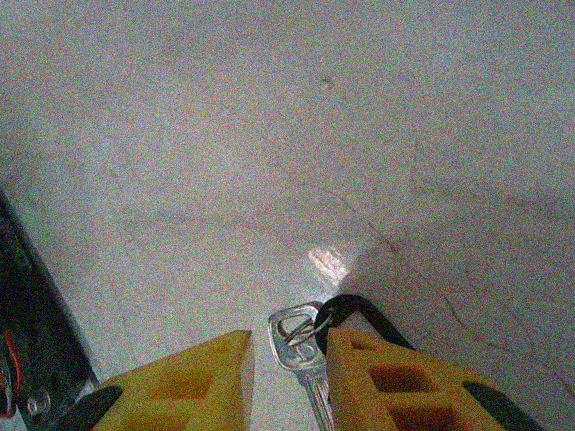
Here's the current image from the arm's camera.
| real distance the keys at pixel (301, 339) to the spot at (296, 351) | 0.005 m. |
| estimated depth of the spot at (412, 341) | 0.098 m. |
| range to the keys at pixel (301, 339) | 0.117 m. |
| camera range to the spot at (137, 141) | 0.159 m. |
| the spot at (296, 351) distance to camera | 0.118 m. |
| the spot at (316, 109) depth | 0.112 m. |
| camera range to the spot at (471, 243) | 0.090 m. |
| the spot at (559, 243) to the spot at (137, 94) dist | 0.163 m. |
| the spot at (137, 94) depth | 0.158 m. |
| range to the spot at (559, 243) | 0.080 m. |
